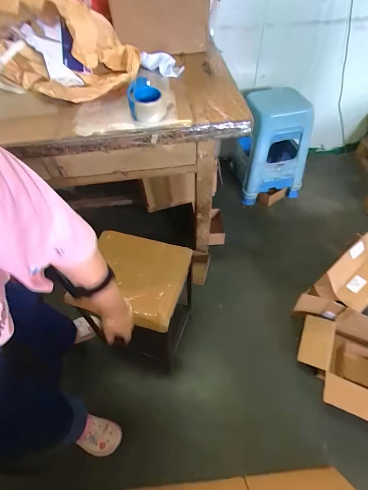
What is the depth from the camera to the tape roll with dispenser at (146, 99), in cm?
80.0
